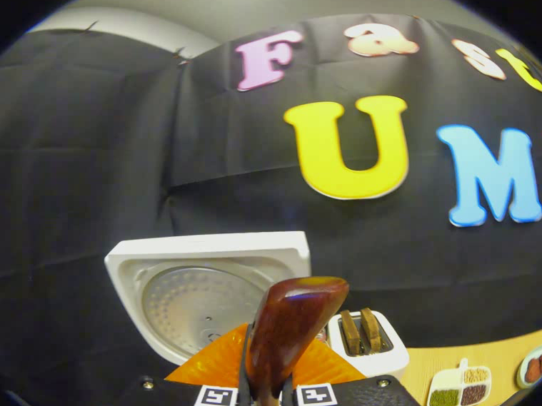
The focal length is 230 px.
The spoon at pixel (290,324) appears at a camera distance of 6.4 centimeters.
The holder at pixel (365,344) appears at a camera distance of 27.8 centimeters.
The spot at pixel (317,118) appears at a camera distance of 59.1 centimeters.
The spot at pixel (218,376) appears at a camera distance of 6.9 centimeters.
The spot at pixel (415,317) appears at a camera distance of 44.4 centimeters.
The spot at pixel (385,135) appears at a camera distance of 51.5 centimeters.
